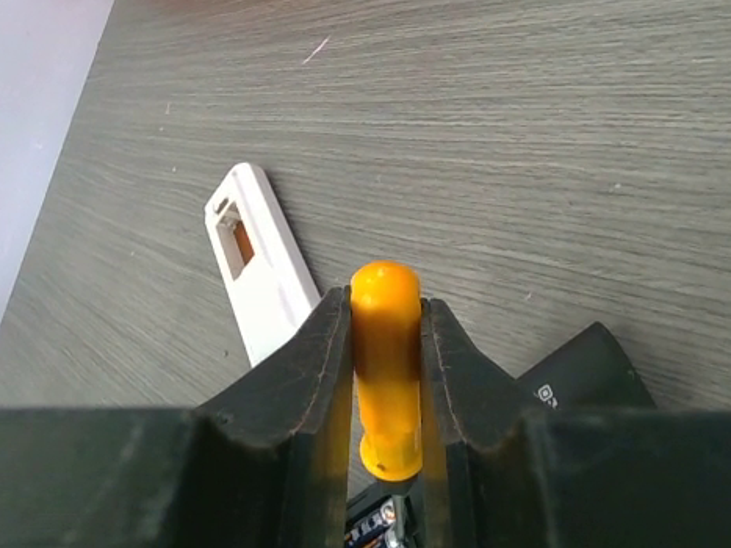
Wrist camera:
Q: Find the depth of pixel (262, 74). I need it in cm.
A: 39.5 cm.
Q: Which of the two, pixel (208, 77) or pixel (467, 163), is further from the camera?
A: Pixel (208, 77).
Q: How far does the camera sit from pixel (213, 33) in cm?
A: 46.2 cm.
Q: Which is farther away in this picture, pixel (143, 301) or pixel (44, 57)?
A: Pixel (44, 57).
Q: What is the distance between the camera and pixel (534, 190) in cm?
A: 22.7 cm.
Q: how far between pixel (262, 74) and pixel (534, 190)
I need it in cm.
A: 23.5 cm.
